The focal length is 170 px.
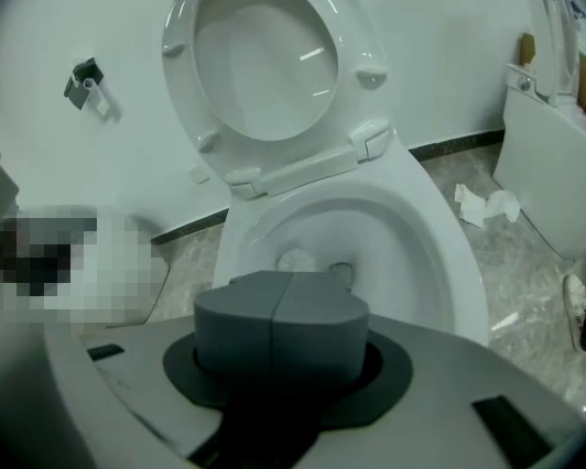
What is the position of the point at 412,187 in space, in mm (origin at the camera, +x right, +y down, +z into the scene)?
(176, -66, 207)

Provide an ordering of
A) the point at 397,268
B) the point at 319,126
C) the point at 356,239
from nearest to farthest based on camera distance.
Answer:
1. the point at 319,126
2. the point at 397,268
3. the point at 356,239

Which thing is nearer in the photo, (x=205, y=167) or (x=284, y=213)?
(x=284, y=213)

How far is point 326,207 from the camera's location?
1.099 feet

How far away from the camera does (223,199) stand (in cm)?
86.7

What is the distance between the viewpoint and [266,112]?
0.252m

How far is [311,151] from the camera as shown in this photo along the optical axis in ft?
0.857

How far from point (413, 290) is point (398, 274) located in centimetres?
5.6

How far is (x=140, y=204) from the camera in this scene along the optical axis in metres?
0.846

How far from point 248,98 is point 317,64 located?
0.136 meters

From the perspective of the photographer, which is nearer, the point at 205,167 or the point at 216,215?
the point at 205,167

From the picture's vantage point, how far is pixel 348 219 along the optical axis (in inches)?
13.80

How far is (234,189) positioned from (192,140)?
12.4 cm

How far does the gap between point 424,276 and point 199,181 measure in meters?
0.922

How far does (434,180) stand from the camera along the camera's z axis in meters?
0.589

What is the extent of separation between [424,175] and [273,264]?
32.0cm

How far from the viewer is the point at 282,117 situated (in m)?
0.255

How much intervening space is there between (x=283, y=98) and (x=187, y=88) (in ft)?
0.549

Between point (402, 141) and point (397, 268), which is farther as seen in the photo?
point (402, 141)

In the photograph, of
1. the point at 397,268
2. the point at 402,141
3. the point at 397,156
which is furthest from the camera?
the point at 402,141

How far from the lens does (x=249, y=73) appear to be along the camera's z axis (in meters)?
0.210

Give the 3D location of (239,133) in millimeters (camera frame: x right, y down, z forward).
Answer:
(-87, -161, 232)

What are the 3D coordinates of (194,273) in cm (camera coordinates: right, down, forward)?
(-55.7, 23.0, 86.0)
